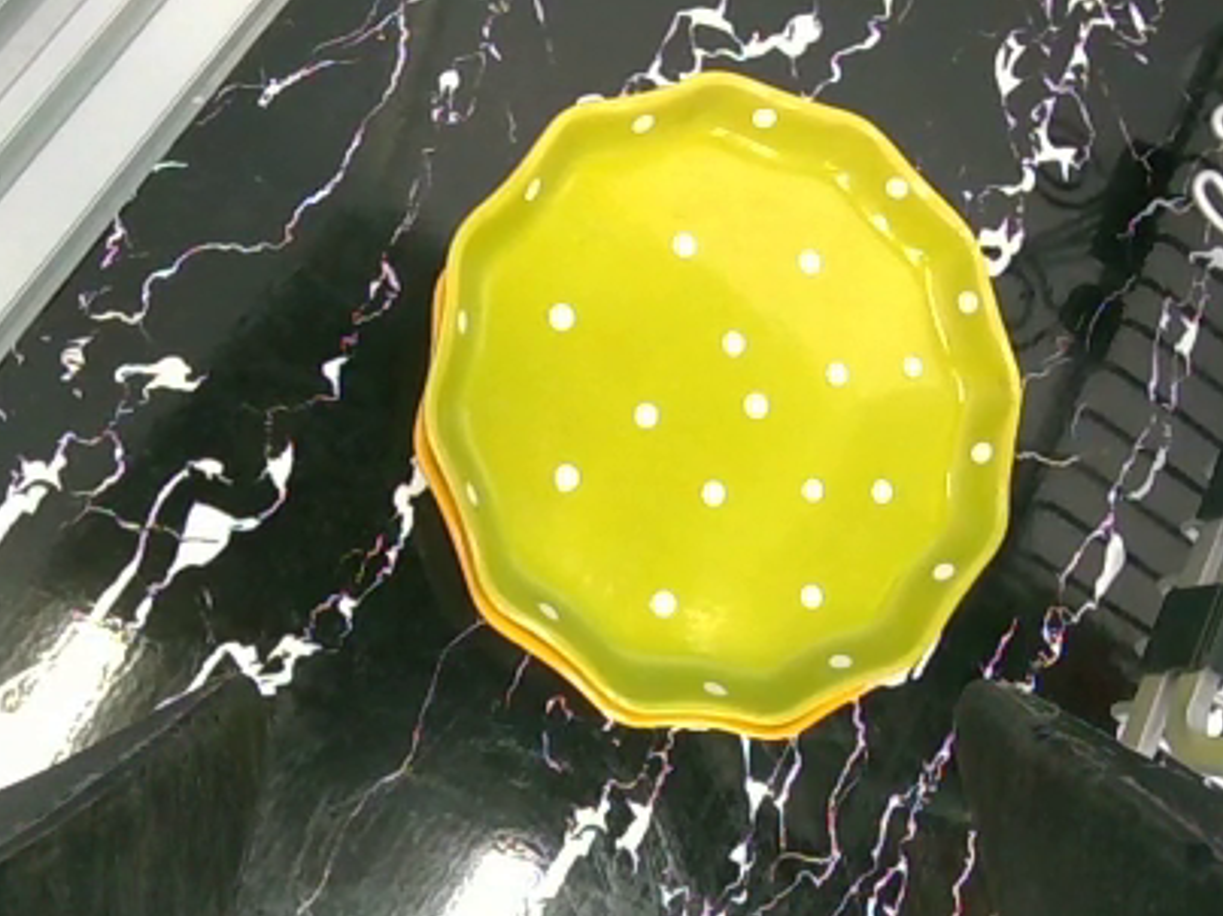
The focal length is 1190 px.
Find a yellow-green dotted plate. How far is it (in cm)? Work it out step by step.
Pixel: (714, 438)
Endpoints: (685, 722), (754, 83)
Apparent size = √((754 - 685)² + (722 - 83)²) = 643 px
True size ≈ 19.5 cm
Depth = focal length × true size / apparent size = 1190 × 19.5 / 643 = 36.1 cm
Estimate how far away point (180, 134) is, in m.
0.354
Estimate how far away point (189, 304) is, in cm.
34.9
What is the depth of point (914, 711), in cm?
41.0
